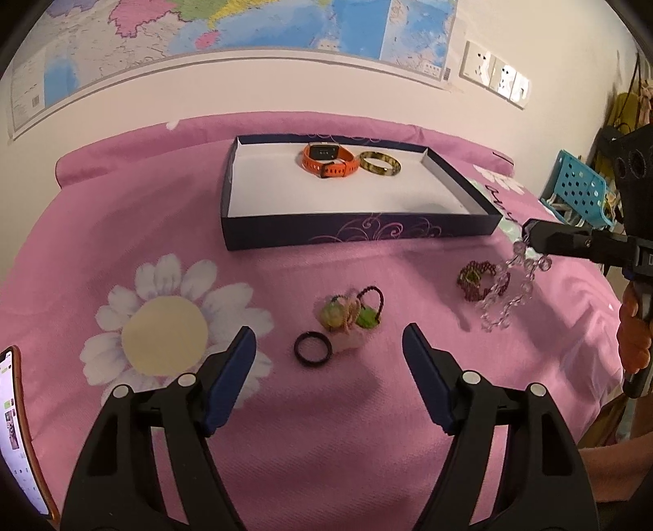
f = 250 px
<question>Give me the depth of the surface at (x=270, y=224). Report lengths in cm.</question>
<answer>17.8 cm</answer>
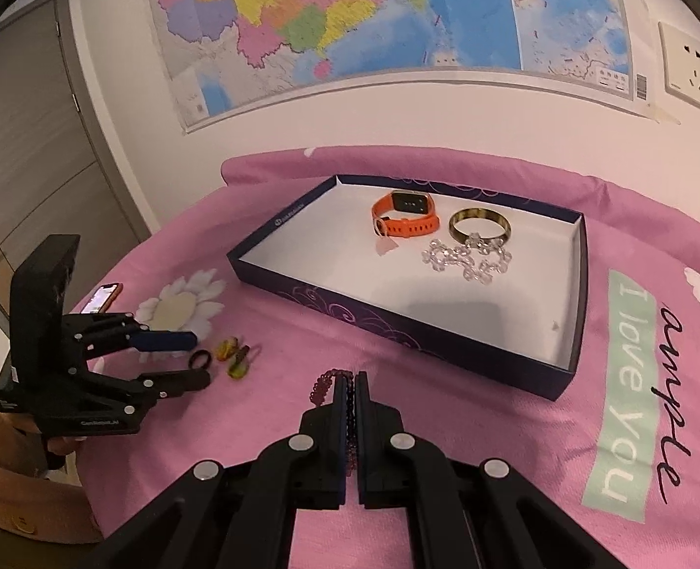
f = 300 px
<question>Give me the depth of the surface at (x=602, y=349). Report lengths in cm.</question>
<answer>15.2 cm</answer>
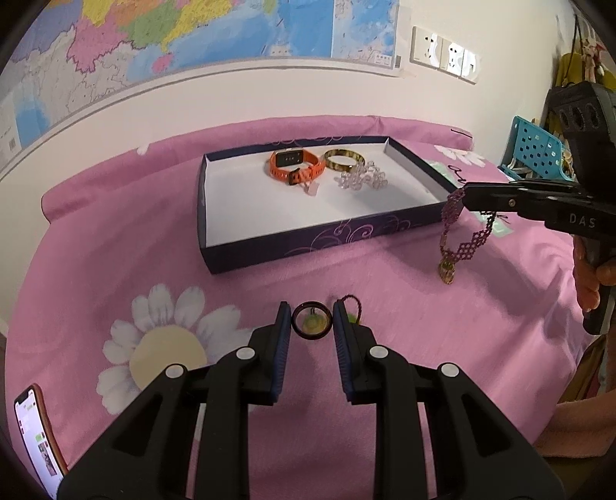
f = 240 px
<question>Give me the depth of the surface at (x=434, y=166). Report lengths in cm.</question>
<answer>34.3 cm</answer>
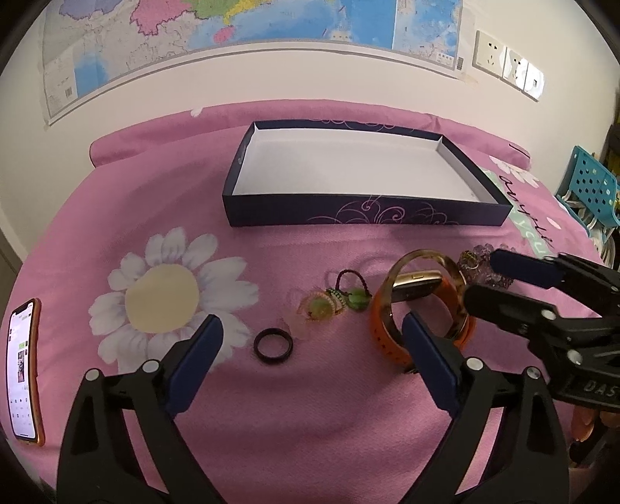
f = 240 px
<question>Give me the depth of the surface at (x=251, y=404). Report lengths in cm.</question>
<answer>10.4 cm</answer>
